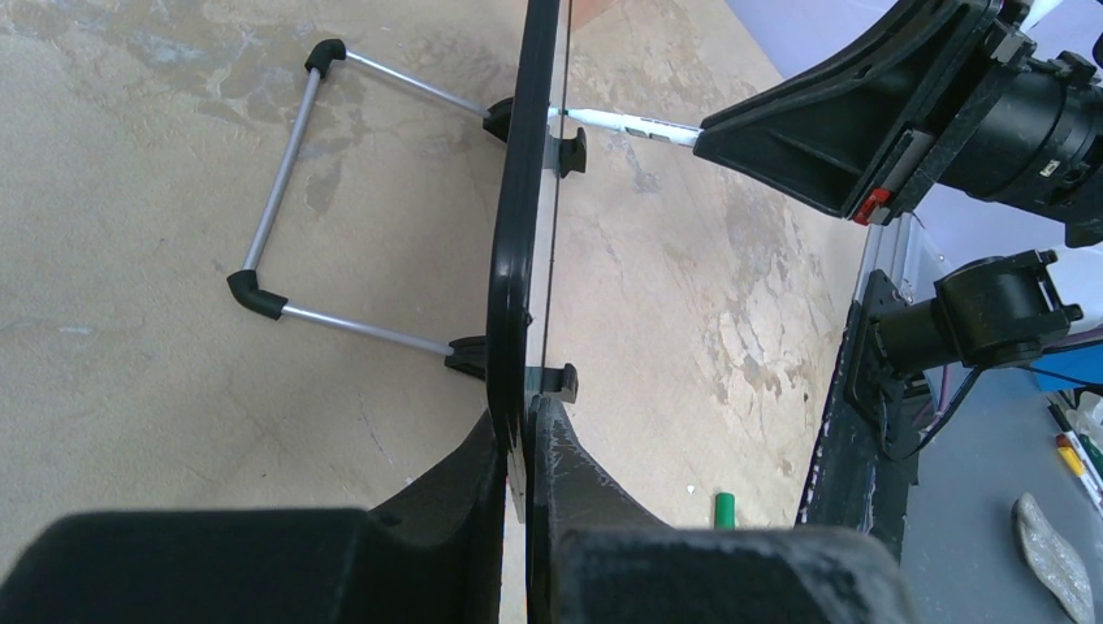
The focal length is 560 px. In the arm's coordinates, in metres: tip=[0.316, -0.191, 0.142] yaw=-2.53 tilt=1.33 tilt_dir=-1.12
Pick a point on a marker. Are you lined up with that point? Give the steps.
Marker: at (649, 129)
Where the gripper would land if it went straight down: (381, 482)
Offset right in the picture ~ 0.087 m
Offset up in the picture ~ 0.172 m
Picture right, in the arm's axes = (cos(yaw), sin(yaw)) = (cos(-2.53), sin(-2.53)) = (-0.819, -0.574)
Picture up, in the arm's axes = (-sin(yaw), cos(yaw)) = (0.574, -0.819)
Move = offset right * picture right + offset up * picture up = 0.087 * (-0.819, -0.574) + 0.172 * (0.574, -0.819) = (0.027, -0.191) m
Goal = tip + move = (0.316, -0.191) + (0.027, -0.191) = (0.343, -0.382) m
Length of the move = sqrt(0.027**2 + (-0.191)**2) = 0.193 m
Lined up (within 0.02 m)? 0.193 >= 0.02, so no
